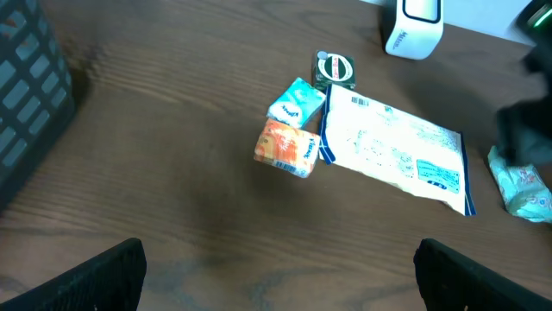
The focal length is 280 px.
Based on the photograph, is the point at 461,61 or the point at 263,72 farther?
the point at 461,61

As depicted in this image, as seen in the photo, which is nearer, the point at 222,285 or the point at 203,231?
the point at 222,285

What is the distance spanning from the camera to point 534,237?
1.273 ft

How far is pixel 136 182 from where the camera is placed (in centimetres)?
31.9

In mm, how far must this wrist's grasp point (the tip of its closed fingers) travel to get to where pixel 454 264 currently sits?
53

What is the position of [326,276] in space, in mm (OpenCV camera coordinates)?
(54, 135, 313)

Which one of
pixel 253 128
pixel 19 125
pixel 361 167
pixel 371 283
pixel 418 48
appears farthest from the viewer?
pixel 418 48

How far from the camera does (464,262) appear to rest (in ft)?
0.244

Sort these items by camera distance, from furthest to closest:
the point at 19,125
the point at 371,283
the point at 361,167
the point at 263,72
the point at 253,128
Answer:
the point at 263,72, the point at 253,128, the point at 361,167, the point at 371,283, the point at 19,125

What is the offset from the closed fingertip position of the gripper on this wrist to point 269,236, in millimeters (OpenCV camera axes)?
(-9, 58, 225)

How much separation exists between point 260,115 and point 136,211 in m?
0.197

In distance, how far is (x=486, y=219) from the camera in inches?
15.24

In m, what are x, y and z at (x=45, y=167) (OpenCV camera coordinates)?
(-0.258, 0.013, 0.307)

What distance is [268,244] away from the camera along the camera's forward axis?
31.6 centimetres

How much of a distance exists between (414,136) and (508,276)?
0.695 ft

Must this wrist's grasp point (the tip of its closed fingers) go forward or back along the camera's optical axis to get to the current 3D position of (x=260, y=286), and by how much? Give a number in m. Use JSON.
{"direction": "forward", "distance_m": 0.200}

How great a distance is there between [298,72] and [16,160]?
14.26 inches

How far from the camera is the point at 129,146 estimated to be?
33.7 cm

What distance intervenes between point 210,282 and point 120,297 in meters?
0.221

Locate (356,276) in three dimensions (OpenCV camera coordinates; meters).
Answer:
(0.090, 0.138, 0.319)

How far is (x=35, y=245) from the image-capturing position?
0.273 metres

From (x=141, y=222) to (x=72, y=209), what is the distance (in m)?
0.073

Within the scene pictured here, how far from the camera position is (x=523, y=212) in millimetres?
381

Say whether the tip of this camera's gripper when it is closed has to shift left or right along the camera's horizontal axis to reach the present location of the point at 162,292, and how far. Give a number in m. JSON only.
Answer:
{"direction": "left", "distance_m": 0.114}

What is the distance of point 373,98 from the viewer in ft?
1.481

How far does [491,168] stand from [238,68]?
1.342ft

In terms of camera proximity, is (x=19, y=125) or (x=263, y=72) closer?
(x=19, y=125)
